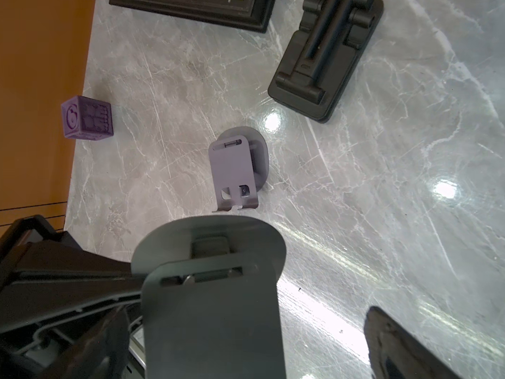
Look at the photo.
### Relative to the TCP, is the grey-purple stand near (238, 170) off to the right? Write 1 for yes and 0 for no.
0

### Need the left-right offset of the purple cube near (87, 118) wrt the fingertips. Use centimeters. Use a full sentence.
Lining my fingers up with the purple cube near (87, 118) takes a sideways move of 26.5 centimeters left.

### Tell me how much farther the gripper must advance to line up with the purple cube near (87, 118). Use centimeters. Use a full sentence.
The fingertips would draw even with the purple cube near (87, 118) after a forward move of 33.1 centimeters.

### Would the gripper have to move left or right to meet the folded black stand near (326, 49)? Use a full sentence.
For alignment with the folded black stand near (326, 49), the direction of travel is right.

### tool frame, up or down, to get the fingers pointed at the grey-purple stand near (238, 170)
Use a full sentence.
In the gripper's frame, pointing straight at the grey-purple stand near (238, 170) requires the gripper to move down.

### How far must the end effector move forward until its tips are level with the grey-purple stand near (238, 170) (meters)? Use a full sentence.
Counting only the direction the gripper points, the grey-purple stand near (238, 170) is ahead of the jaw tips by 0.201 meters.

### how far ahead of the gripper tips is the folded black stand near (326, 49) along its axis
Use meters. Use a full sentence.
Counting only the direction the gripper points, the folded black stand near (326, 49) is ahead of the jaw tips by 0.190 meters.

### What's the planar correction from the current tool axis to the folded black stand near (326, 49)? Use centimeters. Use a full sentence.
To center the folded black stand near (326, 49) on the tool axis, the gripper moves 7.2 centimeters right and 9.2 centimeters up.

